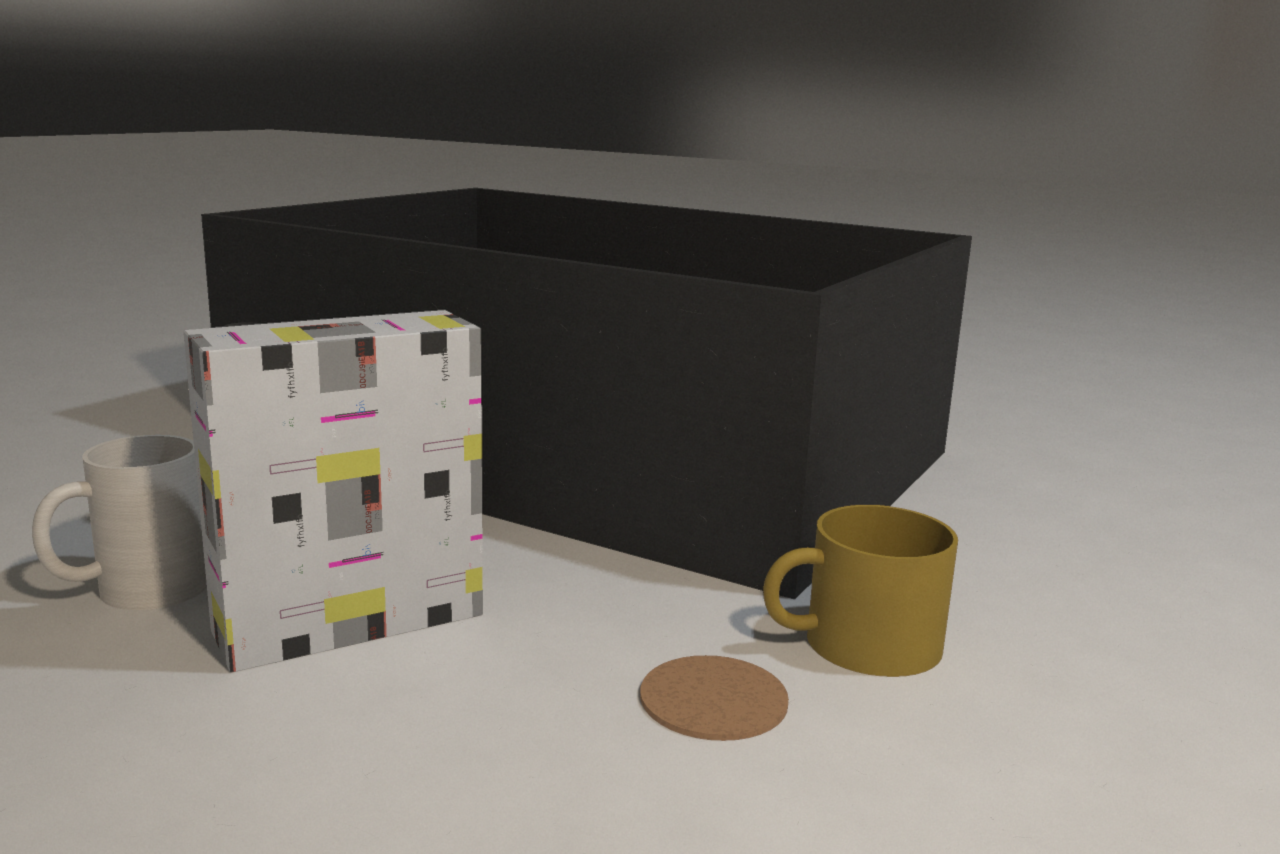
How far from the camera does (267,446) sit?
63.0 cm

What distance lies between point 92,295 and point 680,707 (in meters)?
1.441

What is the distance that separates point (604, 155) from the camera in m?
5.417

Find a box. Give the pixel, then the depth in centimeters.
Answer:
[337, 480], 65.8 centimeters

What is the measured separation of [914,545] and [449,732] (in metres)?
0.331

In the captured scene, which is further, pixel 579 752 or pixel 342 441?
pixel 342 441

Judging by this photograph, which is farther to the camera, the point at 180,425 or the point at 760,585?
the point at 180,425

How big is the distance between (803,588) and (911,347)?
0.256 metres

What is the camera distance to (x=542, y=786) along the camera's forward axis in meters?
0.563

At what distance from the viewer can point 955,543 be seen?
0.683 m

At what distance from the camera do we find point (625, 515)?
836 mm

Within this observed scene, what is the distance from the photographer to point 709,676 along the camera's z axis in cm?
66.6

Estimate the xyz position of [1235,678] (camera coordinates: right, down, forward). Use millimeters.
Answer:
(380, 160, 695)

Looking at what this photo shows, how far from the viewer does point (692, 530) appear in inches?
31.84

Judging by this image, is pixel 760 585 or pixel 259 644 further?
pixel 760 585

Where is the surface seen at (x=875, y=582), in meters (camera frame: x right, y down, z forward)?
(0.144, 0.095, 0.664)

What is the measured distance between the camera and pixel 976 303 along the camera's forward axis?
6.292ft

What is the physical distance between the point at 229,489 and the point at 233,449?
24mm
